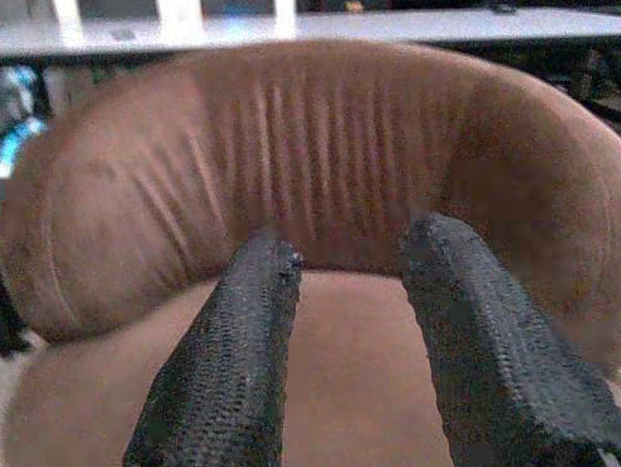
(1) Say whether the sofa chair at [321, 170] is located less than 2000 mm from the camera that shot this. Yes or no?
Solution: Yes.
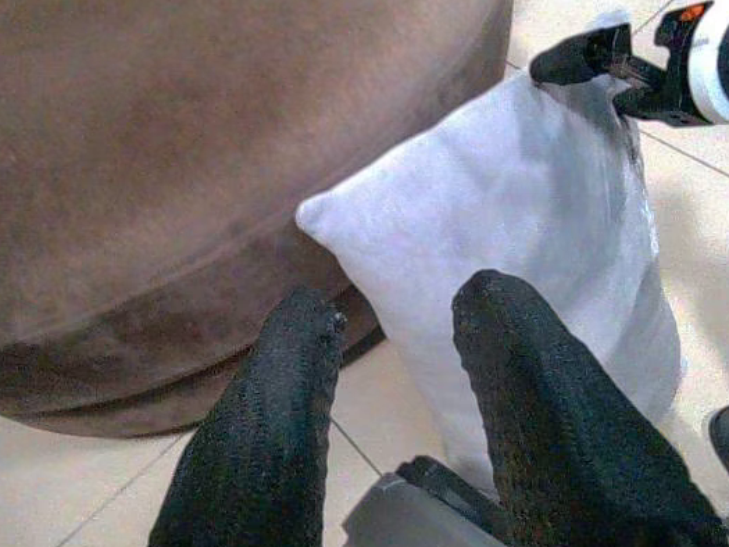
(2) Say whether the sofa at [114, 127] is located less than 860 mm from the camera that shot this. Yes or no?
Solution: Yes.
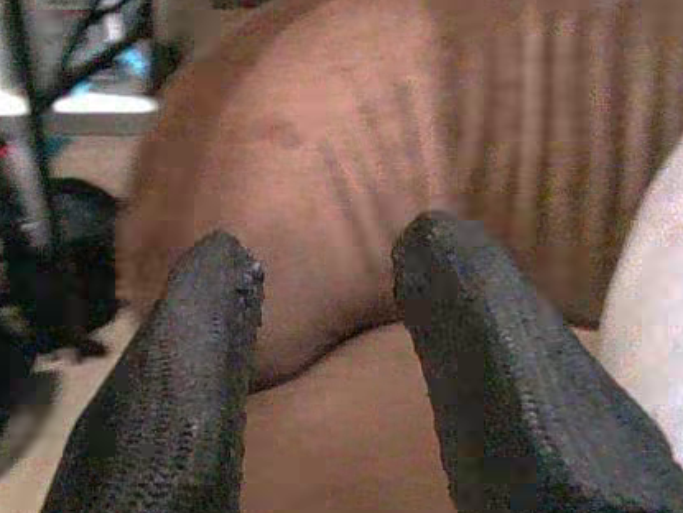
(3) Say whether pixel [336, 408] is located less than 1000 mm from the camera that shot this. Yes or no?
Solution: Yes.
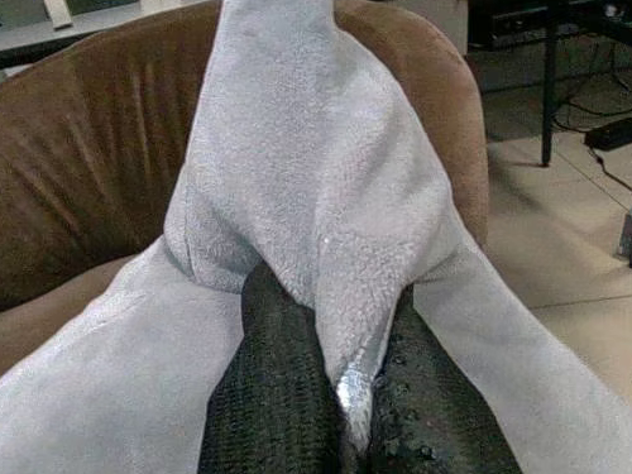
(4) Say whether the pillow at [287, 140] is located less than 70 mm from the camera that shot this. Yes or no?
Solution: No.
